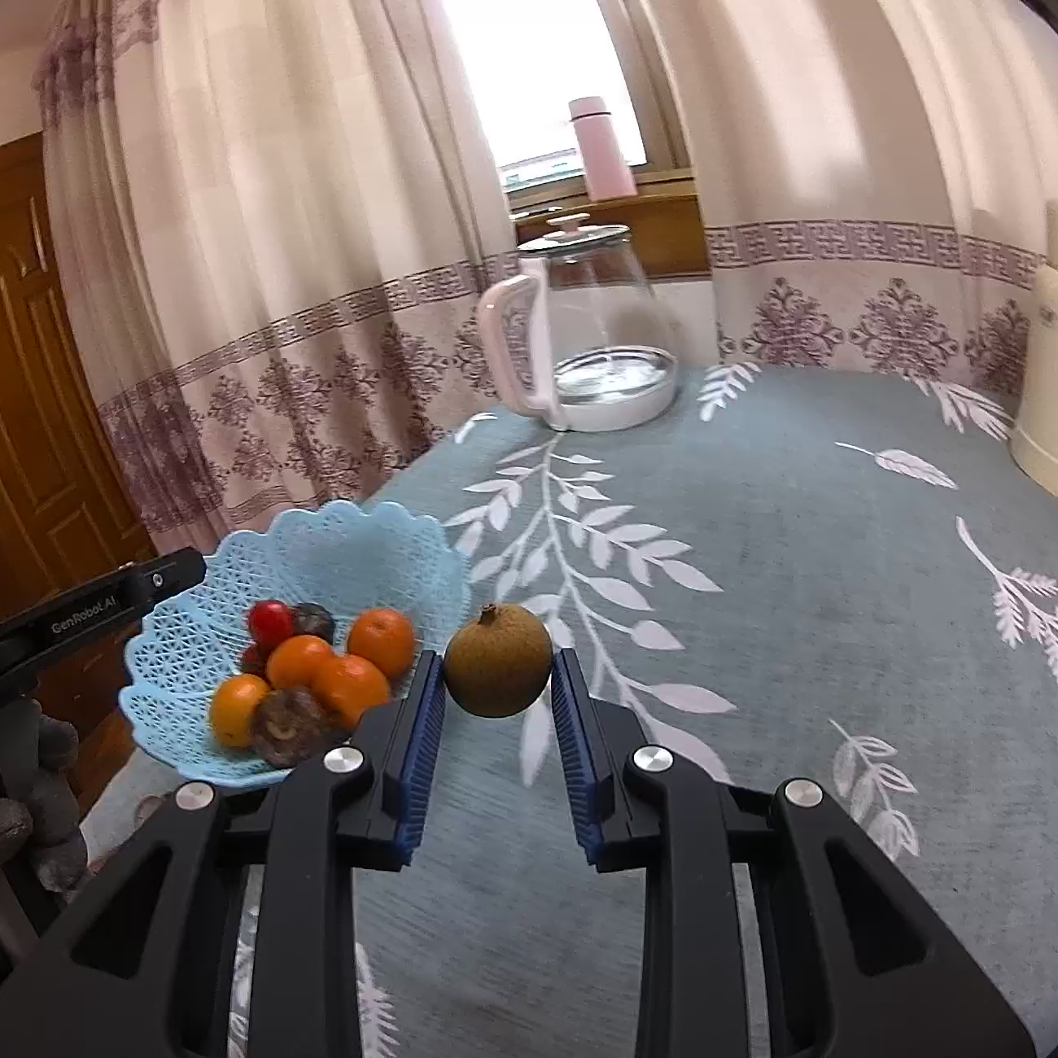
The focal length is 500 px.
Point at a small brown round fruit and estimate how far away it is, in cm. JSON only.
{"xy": [500, 655], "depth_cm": 11.4}
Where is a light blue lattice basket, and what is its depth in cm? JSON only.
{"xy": [337, 556], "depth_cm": 34.1}
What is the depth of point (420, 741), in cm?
8.6
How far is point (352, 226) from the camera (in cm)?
65.7
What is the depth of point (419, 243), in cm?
62.8
